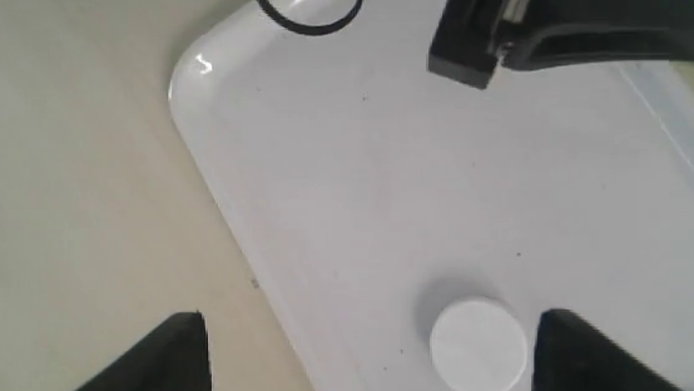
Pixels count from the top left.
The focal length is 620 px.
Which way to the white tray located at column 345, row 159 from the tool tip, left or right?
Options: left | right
left
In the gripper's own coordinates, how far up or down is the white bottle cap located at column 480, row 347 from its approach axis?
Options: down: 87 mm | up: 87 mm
down: 87 mm
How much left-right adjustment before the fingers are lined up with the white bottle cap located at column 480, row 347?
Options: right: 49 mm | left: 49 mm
right: 49 mm
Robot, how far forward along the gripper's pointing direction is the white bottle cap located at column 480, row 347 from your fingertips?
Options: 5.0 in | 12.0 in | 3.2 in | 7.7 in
5.0 in
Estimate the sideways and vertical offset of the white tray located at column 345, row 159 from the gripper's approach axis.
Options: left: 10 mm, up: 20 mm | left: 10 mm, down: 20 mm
left: 10 mm, down: 20 mm
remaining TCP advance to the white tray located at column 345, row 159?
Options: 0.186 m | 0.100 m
0.186 m
